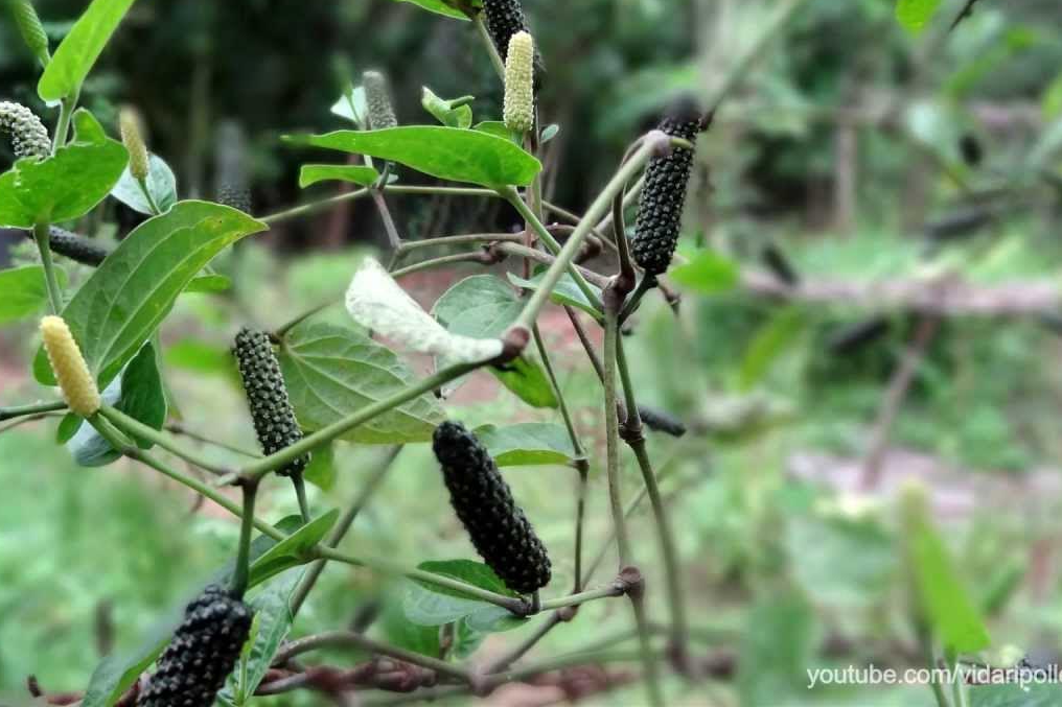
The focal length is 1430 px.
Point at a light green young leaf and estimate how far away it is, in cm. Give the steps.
Position in the image: (437, 151)
Opposite edges: (284, 136), (538, 168)
Span in the image = √((538 - 284)² + (168 - 136)²) = 256 px
Real span ≈ 4.1 cm
Distance = focal length · real span / span in the image = 1430 · 4.1 / 256 = 22.9 cm
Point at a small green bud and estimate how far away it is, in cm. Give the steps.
Position in the image: (520, 84)
Opposite edges: (518, 132), (521, 31)
Span in the image = √((521 - 518)² + (132 - 31)²) = 101 px
Real span ≈ 1.8 cm
Distance = focal length · real span / span in the image = 1430 · 1.8 / 101 = 25.5 cm
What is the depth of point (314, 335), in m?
0.28
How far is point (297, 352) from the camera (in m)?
0.28
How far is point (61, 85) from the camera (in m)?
0.22
